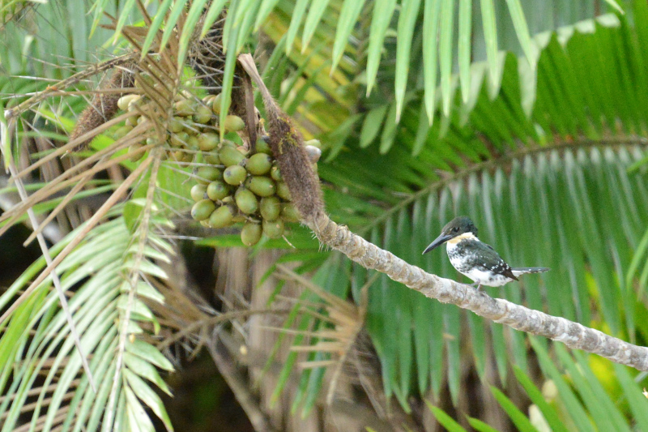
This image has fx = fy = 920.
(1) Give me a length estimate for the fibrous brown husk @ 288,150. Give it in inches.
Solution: 7.9
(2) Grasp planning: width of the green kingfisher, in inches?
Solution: 2.3
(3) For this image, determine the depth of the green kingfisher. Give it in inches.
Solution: 58.9
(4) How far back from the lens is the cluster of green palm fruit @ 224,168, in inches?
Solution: 43.8
